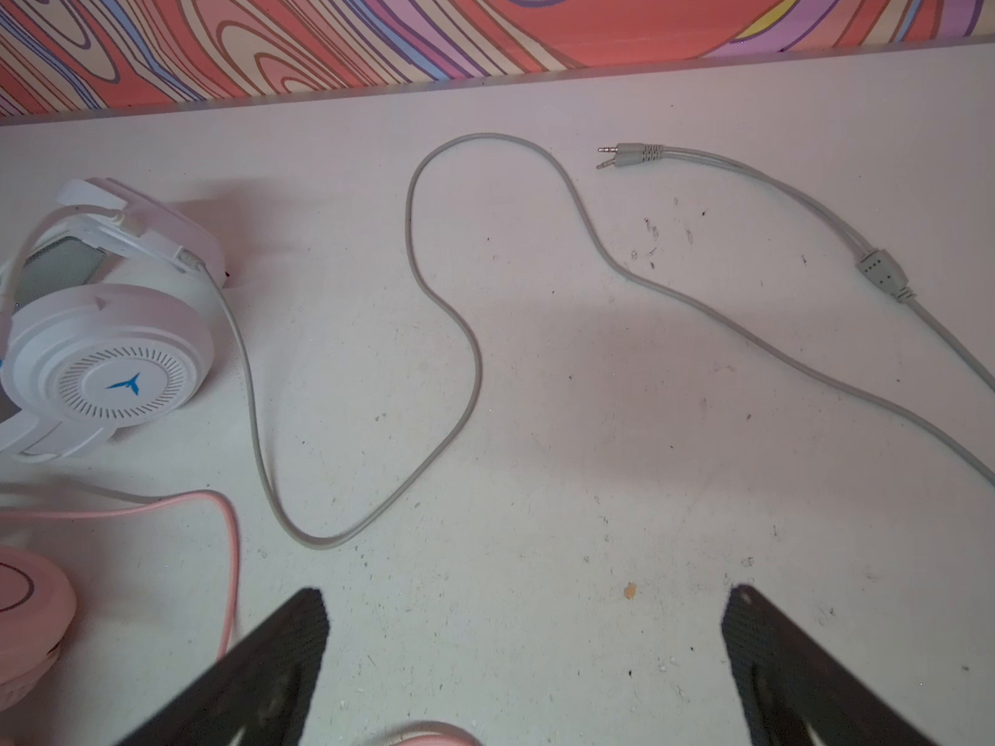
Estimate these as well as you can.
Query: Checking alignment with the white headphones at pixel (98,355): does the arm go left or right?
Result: The white headphones at pixel (98,355)? left.
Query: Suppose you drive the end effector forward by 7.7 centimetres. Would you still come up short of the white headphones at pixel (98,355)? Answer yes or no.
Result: Yes
